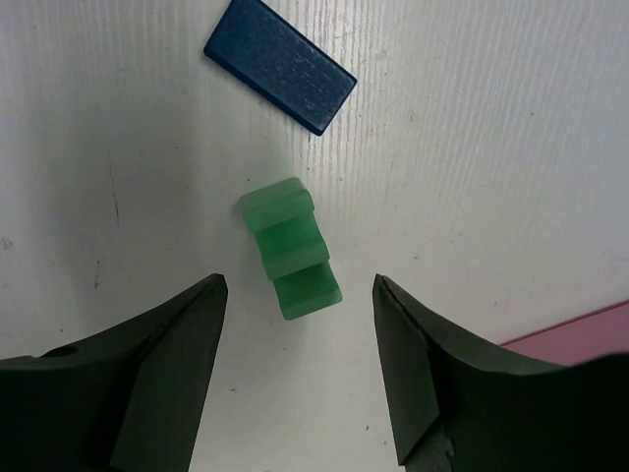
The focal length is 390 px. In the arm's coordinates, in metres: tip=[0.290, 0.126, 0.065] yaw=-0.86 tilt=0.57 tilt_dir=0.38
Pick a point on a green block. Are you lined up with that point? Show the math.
Green block: at (278, 211)
Spot straight below the gripper: (288, 257)
Gap right in the image ≈ -0.004 m
Gap up in the image ≈ 0.022 m
Image right, in the arm's axes = (cos(yaw), sin(yaw)) = (cos(-0.86), sin(-0.86)) = (0.652, -0.758)
Image up, in the arm's axes = (-sin(yaw), cos(yaw)) = (0.758, 0.652)
Move = gap right × image right + gap up × image up = -0.004 × (0.652, -0.758) + 0.022 × (0.758, 0.652) = (0.014, 0.017) m
Target = tip + move = (0.290, 0.126) + (0.014, 0.017) = (0.304, 0.143) m
Distance to move = √(0.014² + 0.017²) = 0.022 m
Lined up (within 0.02 m)? 0.022 ≥ 0.02, so no
